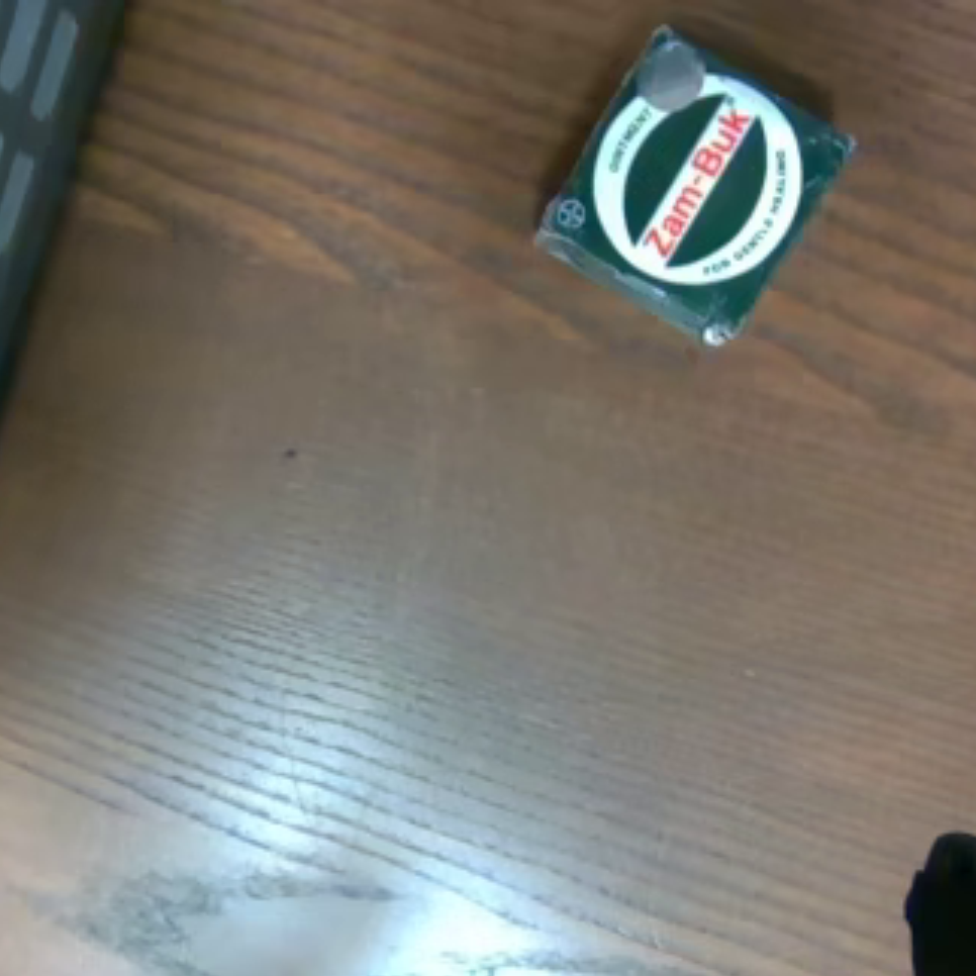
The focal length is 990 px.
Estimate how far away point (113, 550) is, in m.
0.310
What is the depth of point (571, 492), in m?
0.300
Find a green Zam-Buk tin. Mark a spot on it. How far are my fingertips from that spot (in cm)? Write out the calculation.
Where the fingertips would meet: pixel (413, 896), depth ≈ 9.5 cm
Green Zam-Buk tin: pixel (680, 210), depth ≈ 26.5 cm
Forward = object depth − fingertip depth = 26.5 − 9.5 = 17.0 cm
Right of the fingertips ≈ 7.0 cm
Down from the fingertips ≈ -12.5 cm
Straight-line distance = √(forward² + right² + down²) = √(17.0² + 7.0² + (-12.5)²) = 22.2 cm
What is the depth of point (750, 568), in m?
0.300
